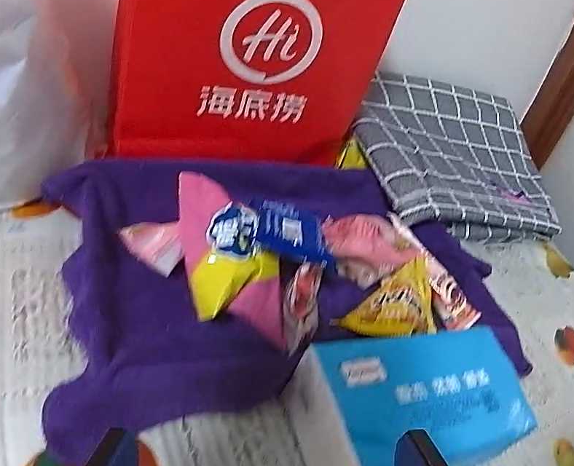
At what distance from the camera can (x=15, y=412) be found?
20.9cm

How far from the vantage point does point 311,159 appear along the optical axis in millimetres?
450

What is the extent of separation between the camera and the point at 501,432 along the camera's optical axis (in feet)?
0.77

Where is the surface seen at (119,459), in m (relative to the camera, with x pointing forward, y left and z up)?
(0.083, 0.036, -0.048)

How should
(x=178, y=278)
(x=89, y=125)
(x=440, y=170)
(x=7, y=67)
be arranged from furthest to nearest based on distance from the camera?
(x=440, y=170) > (x=89, y=125) > (x=178, y=278) > (x=7, y=67)

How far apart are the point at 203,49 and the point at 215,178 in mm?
117

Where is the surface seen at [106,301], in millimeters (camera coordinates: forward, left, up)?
(257, 110, -39)

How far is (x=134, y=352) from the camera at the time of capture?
236mm

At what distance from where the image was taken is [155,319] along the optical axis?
0.28 m

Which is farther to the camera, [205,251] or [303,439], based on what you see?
[205,251]

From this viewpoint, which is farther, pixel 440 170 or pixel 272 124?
pixel 440 170

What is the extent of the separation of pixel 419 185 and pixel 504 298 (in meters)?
0.16

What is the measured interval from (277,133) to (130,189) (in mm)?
143

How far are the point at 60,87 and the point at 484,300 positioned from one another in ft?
1.30

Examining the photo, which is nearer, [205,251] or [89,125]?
[205,251]

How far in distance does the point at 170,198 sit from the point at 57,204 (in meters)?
0.10

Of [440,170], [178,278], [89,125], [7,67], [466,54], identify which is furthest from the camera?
[466,54]

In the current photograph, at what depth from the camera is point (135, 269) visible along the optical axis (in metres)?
0.30

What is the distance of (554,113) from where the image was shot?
2.248 feet

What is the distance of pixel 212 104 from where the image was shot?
1.208 feet

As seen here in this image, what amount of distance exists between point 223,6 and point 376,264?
23.1 cm

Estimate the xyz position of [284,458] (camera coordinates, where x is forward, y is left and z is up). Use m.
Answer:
(0.243, 0.001, -0.134)

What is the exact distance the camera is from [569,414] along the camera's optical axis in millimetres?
344
